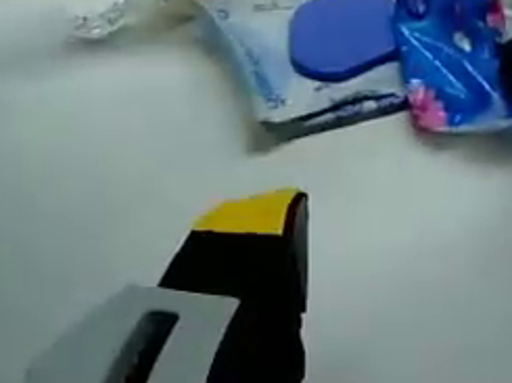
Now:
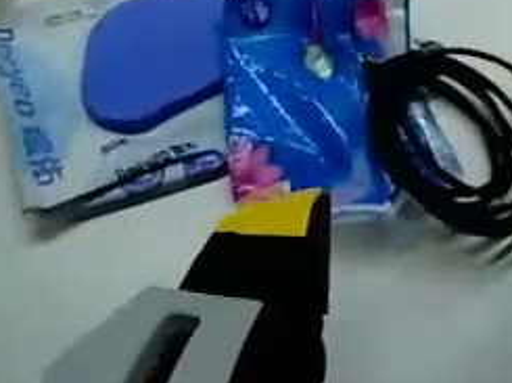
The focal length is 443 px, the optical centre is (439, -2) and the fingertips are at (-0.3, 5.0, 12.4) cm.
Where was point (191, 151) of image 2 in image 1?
[378, 93]
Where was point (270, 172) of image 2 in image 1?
[437, 105]
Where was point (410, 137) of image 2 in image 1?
out of view
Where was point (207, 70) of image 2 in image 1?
[384, 43]
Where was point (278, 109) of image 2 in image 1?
[440, 67]
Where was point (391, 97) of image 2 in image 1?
out of view
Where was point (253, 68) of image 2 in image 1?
[420, 41]
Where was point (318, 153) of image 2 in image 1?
[467, 95]
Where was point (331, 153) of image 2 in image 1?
[476, 95]
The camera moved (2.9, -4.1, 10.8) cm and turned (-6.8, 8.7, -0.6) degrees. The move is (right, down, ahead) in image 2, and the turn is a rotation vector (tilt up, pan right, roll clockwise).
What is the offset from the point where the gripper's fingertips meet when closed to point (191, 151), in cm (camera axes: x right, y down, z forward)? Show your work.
Same point in image 1: (378, 93)
Lens distortion: too large to triangulate
Depth by eye ≈ 16.5 cm
Right of the camera ≈ -11.0 cm
Down from the camera ≈ 6.8 cm
Offset = (right, down, depth) - fingertips = (-11.0, 6.8, 16.5) - (-0.3, 5.0, 12.4) = (-10.7, 1.8, 4.1) cm
Would closing now pinch that exact spot? no
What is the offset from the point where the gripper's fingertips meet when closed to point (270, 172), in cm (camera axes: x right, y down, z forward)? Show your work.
Same point in image 1: (437, 105)
Lens distortion: too large to triangulate
Depth by eye ≈ 17.2 cm
Right of the camera ≈ -7.3 cm
Down from the camera ≈ 7.6 cm
Offset = (right, down, depth) - fingertips = (-7.3, 7.6, 17.2) - (-0.3, 5.0, 12.4) = (-7.0, 2.6, 4.8) cm
Would closing now pinch that exact spot? no
